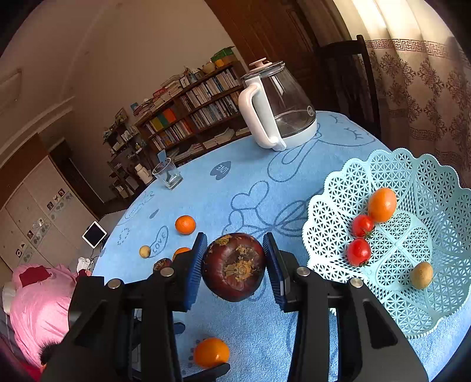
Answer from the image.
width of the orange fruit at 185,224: 1.5 inches
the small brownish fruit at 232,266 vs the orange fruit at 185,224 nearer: the small brownish fruit
